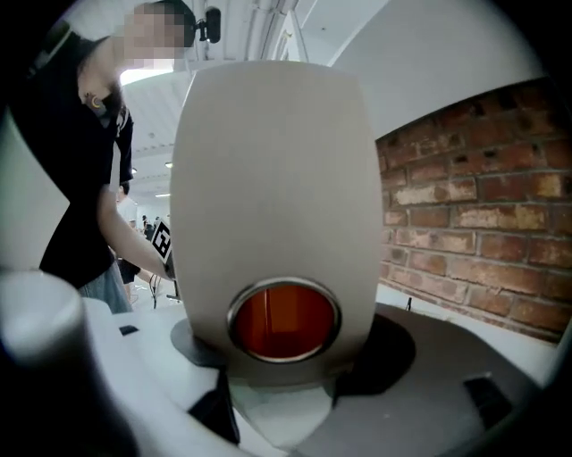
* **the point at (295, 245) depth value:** 2.3 in.
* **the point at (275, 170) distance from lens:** 2.2 in.
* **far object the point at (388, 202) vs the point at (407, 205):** The point at (388, 202).
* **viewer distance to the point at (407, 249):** 12.4 in.
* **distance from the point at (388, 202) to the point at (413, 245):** 6.1 in.
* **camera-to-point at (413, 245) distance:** 11.6 in.
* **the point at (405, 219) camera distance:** 12.5 in.
